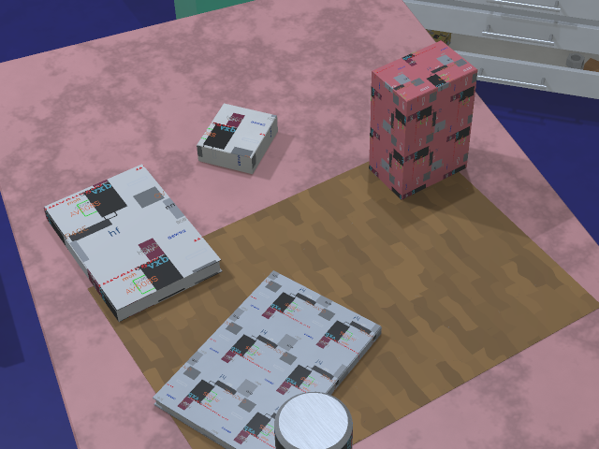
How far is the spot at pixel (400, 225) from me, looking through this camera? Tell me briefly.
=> Roughly 4.2 ft.
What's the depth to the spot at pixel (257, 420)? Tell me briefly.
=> The spot at pixel (257, 420) sits about 3.5 ft away.
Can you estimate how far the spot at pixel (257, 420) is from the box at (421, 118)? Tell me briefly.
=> Estimated: 1.2 ft.
